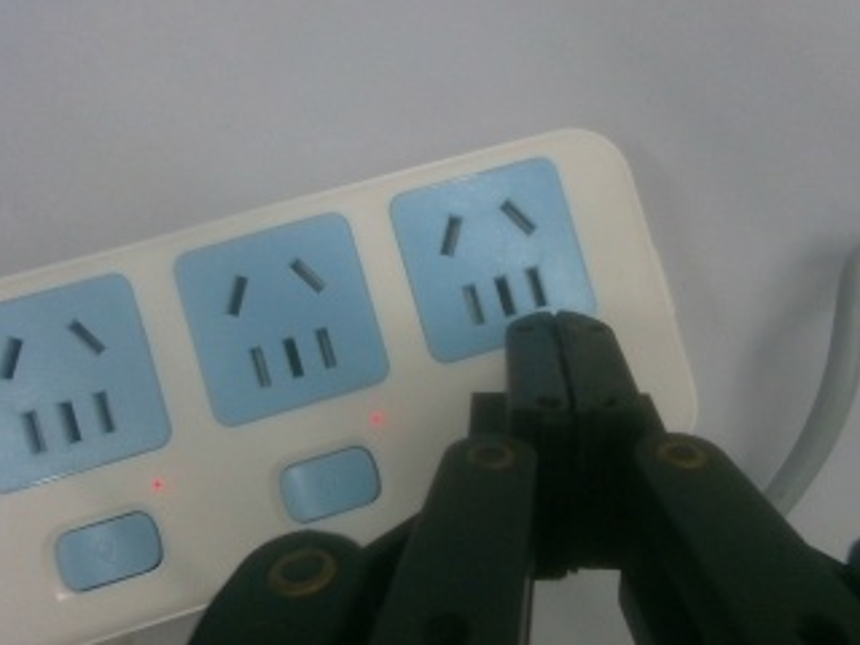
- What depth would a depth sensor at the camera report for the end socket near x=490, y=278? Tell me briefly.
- It's roughly 4.5 in from the lens.
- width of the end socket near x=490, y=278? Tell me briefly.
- Just about 1.3 in.
